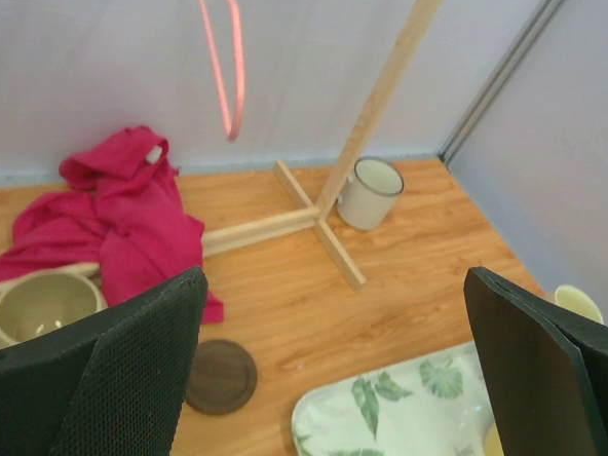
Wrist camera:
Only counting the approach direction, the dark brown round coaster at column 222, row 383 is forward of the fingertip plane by 0.093 m.
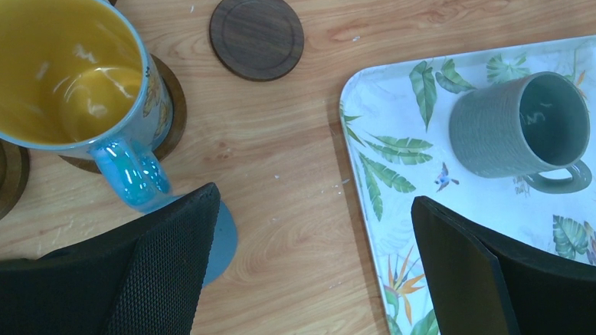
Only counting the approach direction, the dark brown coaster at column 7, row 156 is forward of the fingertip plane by 0.071 m.
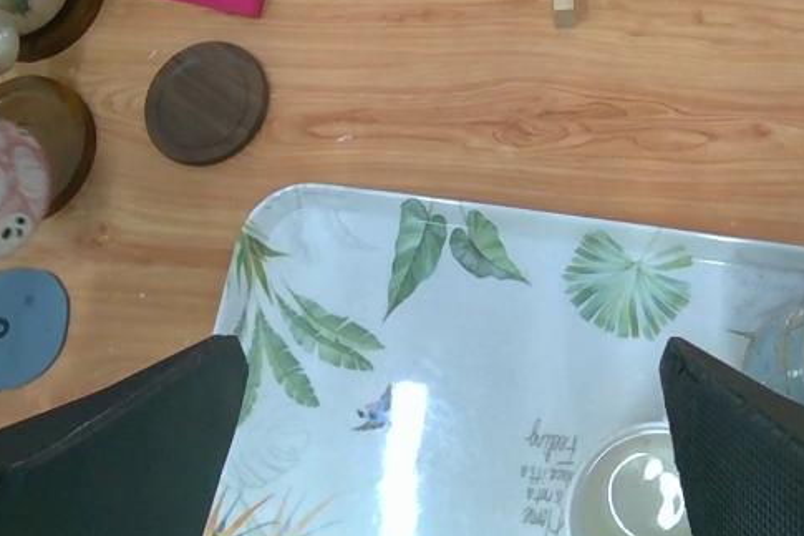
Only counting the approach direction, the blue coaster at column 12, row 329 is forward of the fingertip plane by 0.190 m.
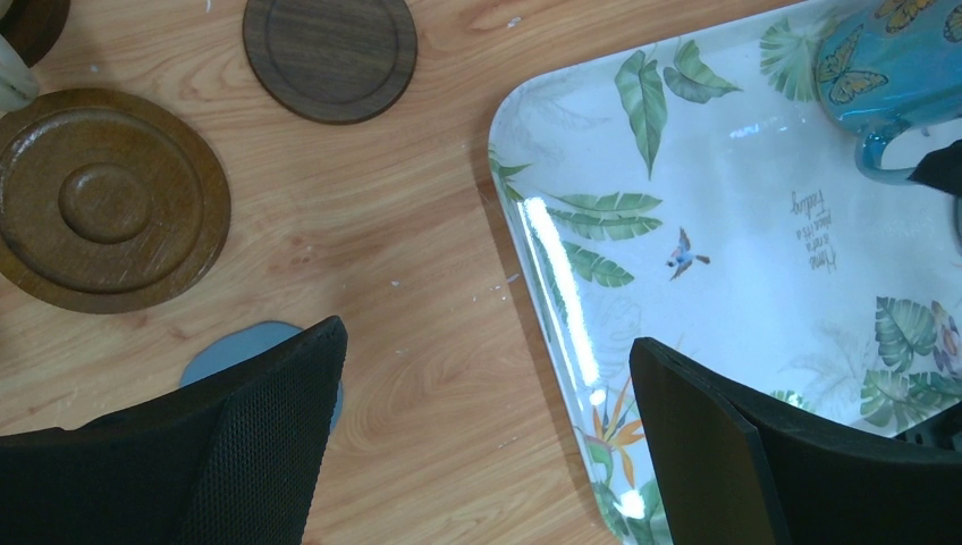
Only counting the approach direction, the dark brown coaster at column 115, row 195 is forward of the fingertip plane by 0.101 m.
